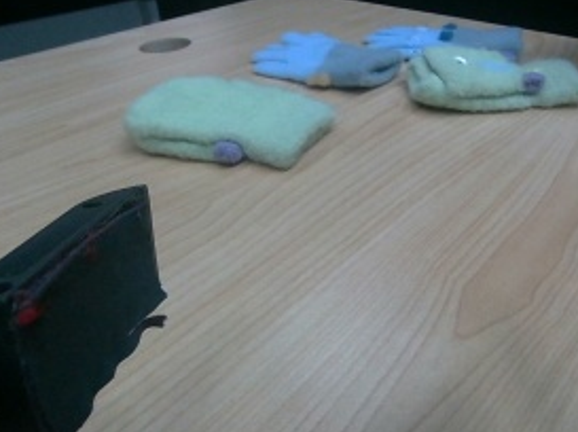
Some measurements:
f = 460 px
The distance from the camera to the blue glove seen at <308, 58> comes out to 37.1 cm.
The distance from the camera to the mitten seen at <208, 119> comes out to 25.8 cm.
Judging from the image, the mitten seen at <208, 119> is about 11.2 cm long.
The vector from the mitten seen at <208, 119> to the blue glove seen at <308, 58> has a length of 14.1 cm.
